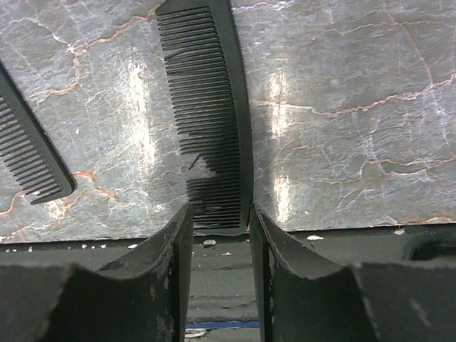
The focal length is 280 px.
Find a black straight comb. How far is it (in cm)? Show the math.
Location: (204, 65)
Opposite edges: (176, 122), (249, 109)
Size in the image = √((249 - 176)² + (122 - 109)²) = 74 px
Physical size ≈ 3.6 cm
Distance = focal length · physical size / size in the image = 280 · 3.6 / 74 = 13.6 cm
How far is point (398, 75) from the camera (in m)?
0.13
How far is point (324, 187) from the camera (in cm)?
14.7
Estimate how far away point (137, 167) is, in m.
0.15
